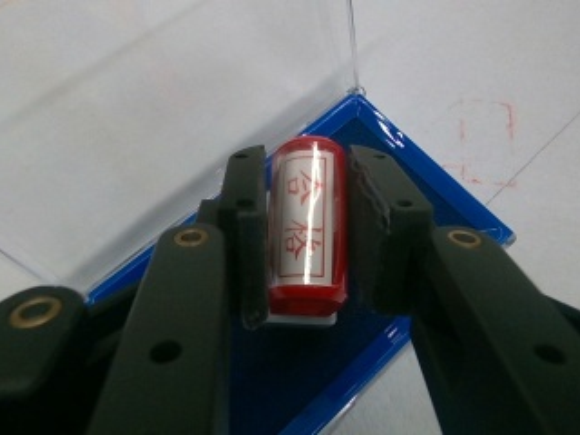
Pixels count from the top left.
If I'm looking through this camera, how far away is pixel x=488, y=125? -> The camera is 18.0 cm from pixel x=488, y=125.
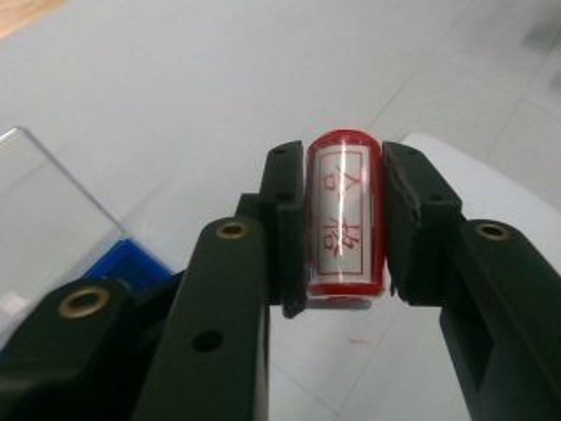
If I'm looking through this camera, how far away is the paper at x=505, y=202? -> The camera is 26.8 cm from the paper at x=505, y=202.
